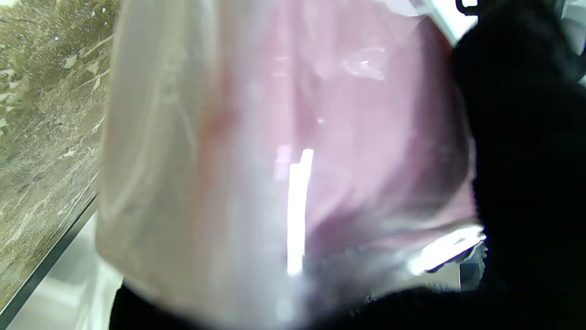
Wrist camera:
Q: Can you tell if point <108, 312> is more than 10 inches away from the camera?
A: yep
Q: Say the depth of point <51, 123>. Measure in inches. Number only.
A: 9.1
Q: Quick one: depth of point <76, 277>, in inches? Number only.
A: 18.6
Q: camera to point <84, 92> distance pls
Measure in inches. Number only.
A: 9.8
